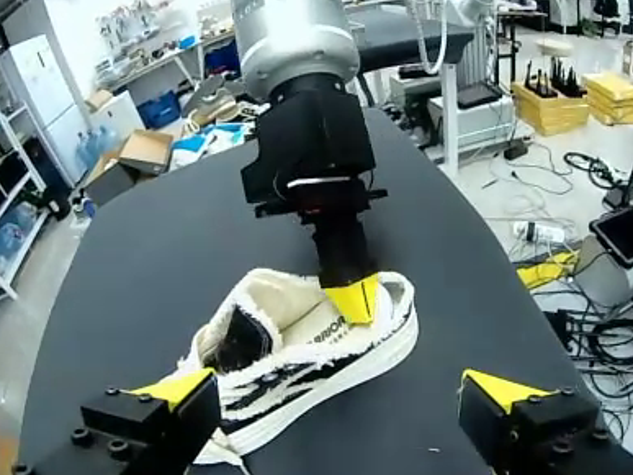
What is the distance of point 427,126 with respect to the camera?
191.0 cm

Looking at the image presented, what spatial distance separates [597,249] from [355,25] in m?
1.135

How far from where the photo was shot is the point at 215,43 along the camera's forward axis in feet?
11.986

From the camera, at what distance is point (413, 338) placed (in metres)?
0.285

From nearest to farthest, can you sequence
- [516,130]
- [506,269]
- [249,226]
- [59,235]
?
[506,269], [249,226], [516,130], [59,235]

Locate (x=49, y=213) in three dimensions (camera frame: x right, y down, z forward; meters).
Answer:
(-2.711, -0.275, 2.734)

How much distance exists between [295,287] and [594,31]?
6415 millimetres

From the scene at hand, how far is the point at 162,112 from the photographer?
3.752 metres

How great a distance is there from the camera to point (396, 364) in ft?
0.919

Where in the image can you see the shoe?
(306,344)

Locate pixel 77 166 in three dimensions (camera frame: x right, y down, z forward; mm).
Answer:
(-2821, -863, 3307)

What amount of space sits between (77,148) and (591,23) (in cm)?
760.5

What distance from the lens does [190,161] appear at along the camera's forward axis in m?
1.207

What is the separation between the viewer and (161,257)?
1.595 feet

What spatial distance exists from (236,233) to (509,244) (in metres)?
1.213

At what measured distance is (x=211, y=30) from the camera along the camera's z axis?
3.722 meters

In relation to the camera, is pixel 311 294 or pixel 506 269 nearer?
pixel 311 294

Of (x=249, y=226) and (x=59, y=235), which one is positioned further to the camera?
(x=59, y=235)
